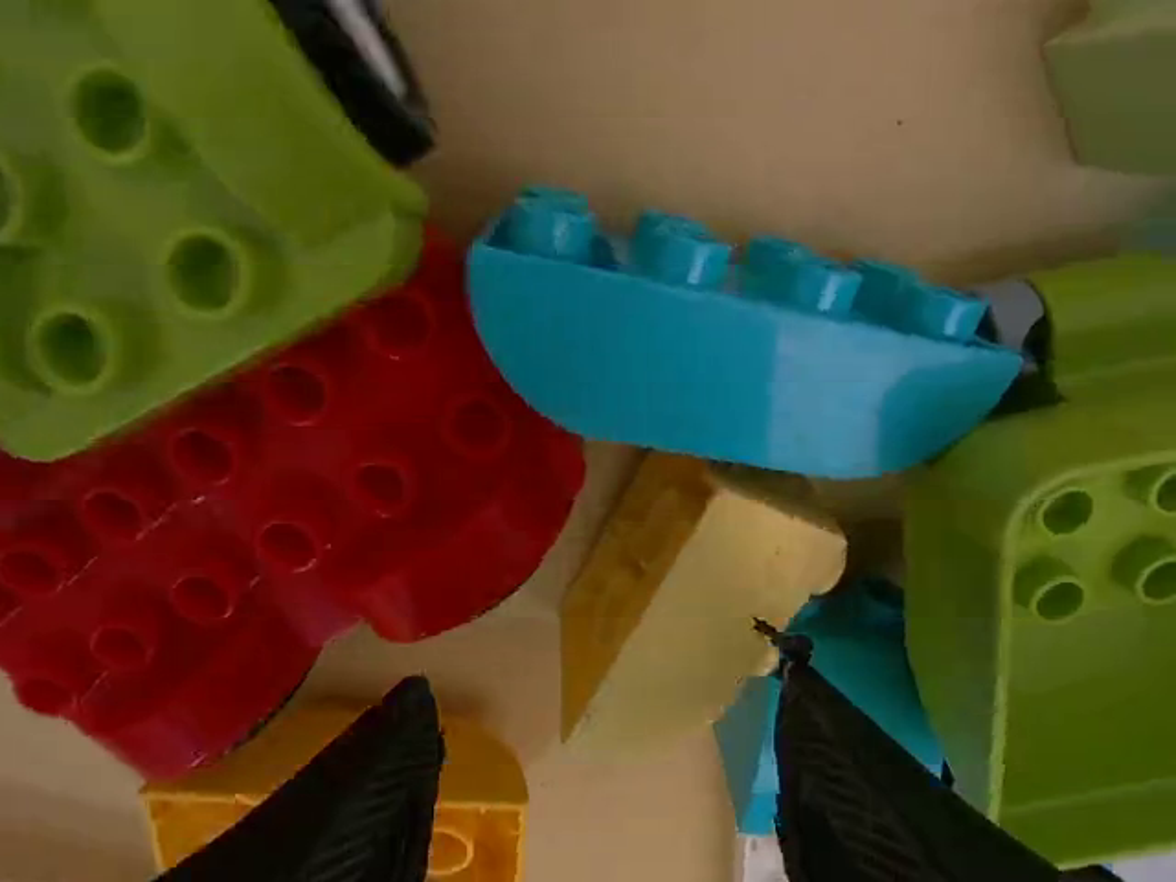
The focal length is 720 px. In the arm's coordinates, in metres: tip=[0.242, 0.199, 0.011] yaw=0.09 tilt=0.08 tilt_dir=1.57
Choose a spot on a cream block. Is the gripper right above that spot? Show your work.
Cream block: at (708, 598)
Going straight down, the gripper lands at: (606, 677)
Offset right in the image ≈ 0.013 m
Offset up in the image ≈ 0.014 m
Image right, in the arm's axes = (cos(yaw), sin(yaw)) = (cos(0.09), sin(0.09)) = (0.996, 0.090)
Image up, in the arm's axes = (-sin(yaw), cos(yaw)) = (-0.090, 0.996)
Move = offset right × image right + offset up × image up = 0.013 × (0.996, 0.090) + 0.014 × (-0.090, 0.996) = (0.012, 0.015) m
New position = tip + move = (0.242, 0.199) + (0.012, 0.015) = (0.254, 0.214) m
Length of the move = √(0.012² + 0.015²) = 0.019 m
Lined up (within 0.02 m)? 0.019 < 0.02, so yes
